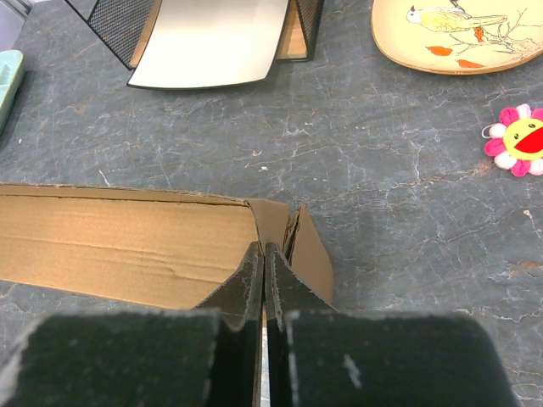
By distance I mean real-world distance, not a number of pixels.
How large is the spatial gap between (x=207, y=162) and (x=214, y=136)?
3.7 cm

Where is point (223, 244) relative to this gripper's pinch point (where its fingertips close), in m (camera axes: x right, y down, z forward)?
(-0.023, 0.001, 0.029)

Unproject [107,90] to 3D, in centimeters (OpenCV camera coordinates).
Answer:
(-26.4, -18.5, 53.3)

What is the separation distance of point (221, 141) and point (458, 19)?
0.31 m

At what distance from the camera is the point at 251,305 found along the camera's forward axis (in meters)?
0.08

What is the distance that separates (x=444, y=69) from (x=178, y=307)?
349mm

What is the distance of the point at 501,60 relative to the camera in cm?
33.8

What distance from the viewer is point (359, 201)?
0.35 m

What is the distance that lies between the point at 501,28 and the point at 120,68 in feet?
1.75

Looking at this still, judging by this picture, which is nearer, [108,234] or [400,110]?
[108,234]

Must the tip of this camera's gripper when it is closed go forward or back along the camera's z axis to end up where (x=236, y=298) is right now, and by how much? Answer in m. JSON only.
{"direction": "back", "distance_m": 0.063}

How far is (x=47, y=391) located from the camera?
0.095ft

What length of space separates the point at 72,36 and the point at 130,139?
31.0 cm

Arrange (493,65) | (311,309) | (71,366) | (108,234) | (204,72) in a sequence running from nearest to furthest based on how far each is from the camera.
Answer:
1. (71,366)
2. (311,309)
3. (108,234)
4. (493,65)
5. (204,72)

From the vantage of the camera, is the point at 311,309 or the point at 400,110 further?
the point at 400,110

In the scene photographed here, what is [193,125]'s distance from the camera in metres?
0.45

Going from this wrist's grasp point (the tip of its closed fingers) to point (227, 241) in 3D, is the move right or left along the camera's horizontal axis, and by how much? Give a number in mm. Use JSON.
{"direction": "left", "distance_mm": 21}

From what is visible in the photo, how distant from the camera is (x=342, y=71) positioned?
411 millimetres

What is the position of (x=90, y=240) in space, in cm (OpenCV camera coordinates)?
(-11.2, 2.2, 20.4)

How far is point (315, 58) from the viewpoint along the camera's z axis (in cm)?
43.0

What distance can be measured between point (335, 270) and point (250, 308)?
26.8cm

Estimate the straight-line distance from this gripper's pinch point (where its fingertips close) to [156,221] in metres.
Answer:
0.08

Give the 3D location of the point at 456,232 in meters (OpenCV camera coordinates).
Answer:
(0.177, 0.027, 0.313)

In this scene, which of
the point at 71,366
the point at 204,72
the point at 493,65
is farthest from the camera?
the point at 204,72

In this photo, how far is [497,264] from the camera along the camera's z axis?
0.29m

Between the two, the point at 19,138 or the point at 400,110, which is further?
the point at 19,138

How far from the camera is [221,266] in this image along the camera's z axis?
17.5 centimetres
